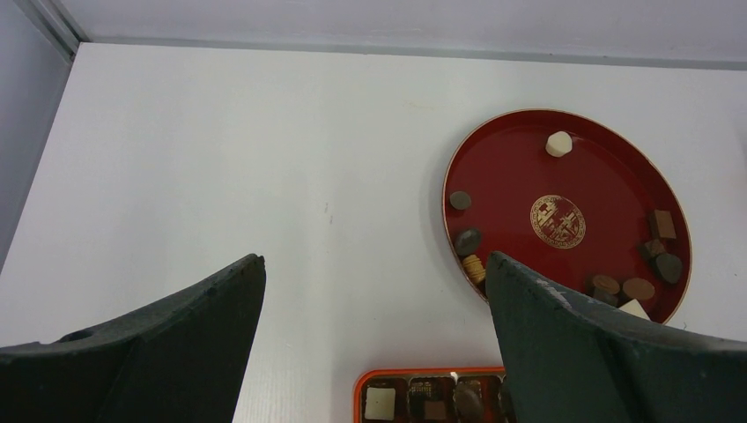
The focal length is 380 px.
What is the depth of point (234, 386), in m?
0.116
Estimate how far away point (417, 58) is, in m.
0.547
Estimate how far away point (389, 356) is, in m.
0.387
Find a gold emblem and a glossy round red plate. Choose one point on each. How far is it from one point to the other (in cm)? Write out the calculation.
Gold emblem: pixel (556, 216), depth ≈ 46.5 cm
Glossy round red plate: pixel (602, 180), depth ≈ 49.3 cm
Offset across the image ≈ 8.8 cm
Depth offset = 49.3 - 46.5 = 2.8 cm
Total distance = sqrt(offset across the image^2 + depth offset^2) = sqrt(8.8^2 + 2.8^2) = 9.2 cm
